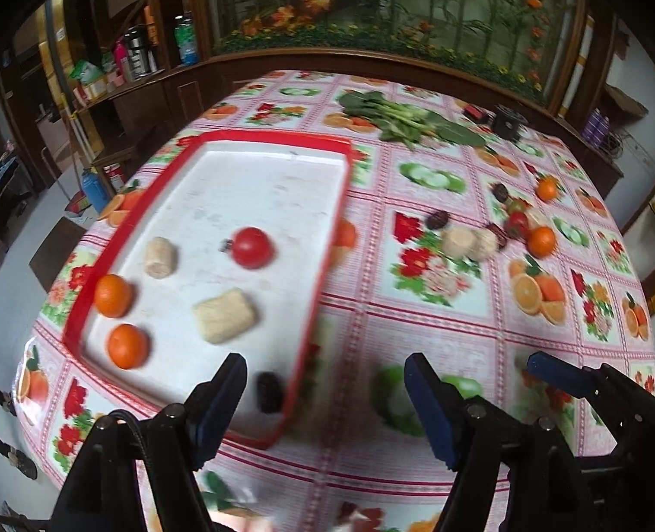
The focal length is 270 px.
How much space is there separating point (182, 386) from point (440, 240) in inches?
9.68

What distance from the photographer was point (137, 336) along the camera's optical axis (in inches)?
5.82

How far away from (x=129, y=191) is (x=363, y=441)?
0.365 metres

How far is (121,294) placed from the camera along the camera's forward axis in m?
0.165

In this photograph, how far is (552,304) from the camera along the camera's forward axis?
198mm

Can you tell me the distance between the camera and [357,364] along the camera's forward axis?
0.168 meters

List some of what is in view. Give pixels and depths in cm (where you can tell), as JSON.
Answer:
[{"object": "small black box", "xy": [507, 122], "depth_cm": 37.7}, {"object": "wooden cabinet", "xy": [134, 97], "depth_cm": 92.1}, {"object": "red-rimmed white tray", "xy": [324, 256]}, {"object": "dark date", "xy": [268, 392], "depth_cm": 13.8}, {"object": "tomato", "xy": [252, 247], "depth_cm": 18.8}]

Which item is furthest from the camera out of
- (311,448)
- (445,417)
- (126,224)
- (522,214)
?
(522,214)

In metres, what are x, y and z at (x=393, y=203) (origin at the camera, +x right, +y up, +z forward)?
(0.066, 0.064, 0.259)

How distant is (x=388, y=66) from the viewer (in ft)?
3.000

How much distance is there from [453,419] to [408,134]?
38.1 centimetres

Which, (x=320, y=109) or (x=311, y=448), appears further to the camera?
(x=320, y=109)

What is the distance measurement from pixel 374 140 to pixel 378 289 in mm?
236

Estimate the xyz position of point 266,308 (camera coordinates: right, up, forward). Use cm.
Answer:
(-4.4, -3.1, 18.7)

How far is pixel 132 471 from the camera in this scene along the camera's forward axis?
0.050 meters

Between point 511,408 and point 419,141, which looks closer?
point 511,408

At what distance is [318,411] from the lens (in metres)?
0.149

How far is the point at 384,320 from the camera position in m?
0.187
